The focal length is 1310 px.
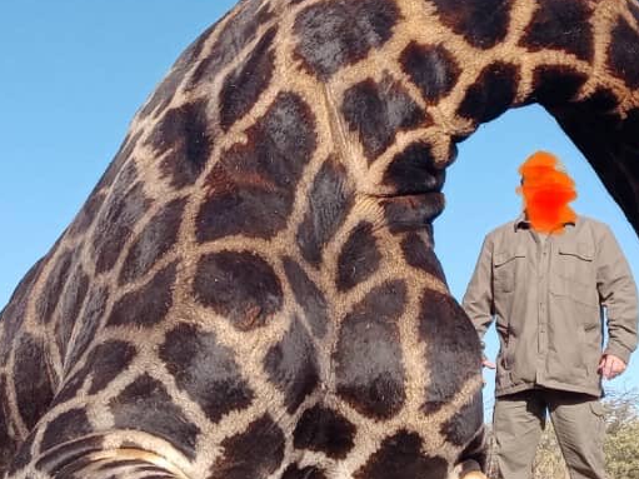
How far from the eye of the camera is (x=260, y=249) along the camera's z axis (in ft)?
10.9

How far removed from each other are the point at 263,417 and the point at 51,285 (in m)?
1.16

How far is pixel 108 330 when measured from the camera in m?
3.31

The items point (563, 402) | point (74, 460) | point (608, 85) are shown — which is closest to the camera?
point (74, 460)

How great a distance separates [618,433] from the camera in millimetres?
13440

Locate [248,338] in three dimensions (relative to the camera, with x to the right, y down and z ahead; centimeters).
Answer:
(-17, 24, 321)

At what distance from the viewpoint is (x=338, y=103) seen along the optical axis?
11.6 ft

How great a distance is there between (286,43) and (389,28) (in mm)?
288

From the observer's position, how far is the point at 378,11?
3.63 metres

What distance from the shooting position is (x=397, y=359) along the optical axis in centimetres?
341

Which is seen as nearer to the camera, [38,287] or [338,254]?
[338,254]

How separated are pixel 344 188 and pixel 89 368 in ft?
2.65

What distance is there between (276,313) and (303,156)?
469 mm

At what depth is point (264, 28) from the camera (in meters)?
3.76

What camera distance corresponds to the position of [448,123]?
3583mm

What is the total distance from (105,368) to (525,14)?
1.53m

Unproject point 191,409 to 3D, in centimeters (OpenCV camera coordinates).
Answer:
(-31, 41, 318)

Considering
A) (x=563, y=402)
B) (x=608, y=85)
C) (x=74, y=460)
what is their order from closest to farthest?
(x=74, y=460) < (x=608, y=85) < (x=563, y=402)

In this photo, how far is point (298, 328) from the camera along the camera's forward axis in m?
3.29

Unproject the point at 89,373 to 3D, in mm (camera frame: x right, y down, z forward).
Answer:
(-563, 328, 3248)

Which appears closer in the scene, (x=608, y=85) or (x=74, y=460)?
(x=74, y=460)

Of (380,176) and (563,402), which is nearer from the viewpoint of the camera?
(380,176)

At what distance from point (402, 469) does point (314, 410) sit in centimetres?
29
